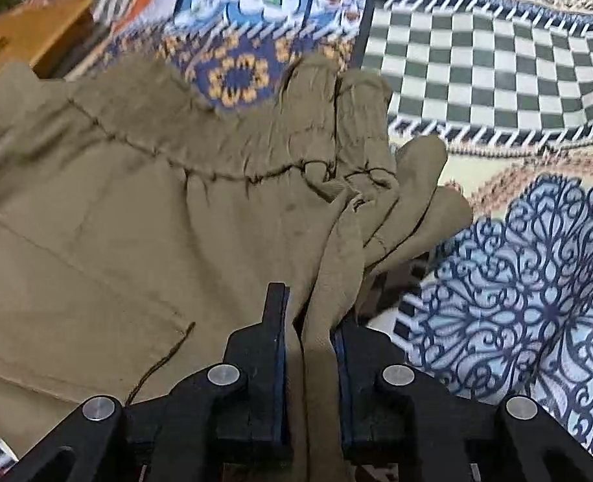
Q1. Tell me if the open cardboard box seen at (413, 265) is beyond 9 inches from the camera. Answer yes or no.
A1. no open cardboard box in view

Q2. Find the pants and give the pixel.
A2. (107, 226)

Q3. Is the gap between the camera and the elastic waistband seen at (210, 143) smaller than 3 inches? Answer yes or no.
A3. no

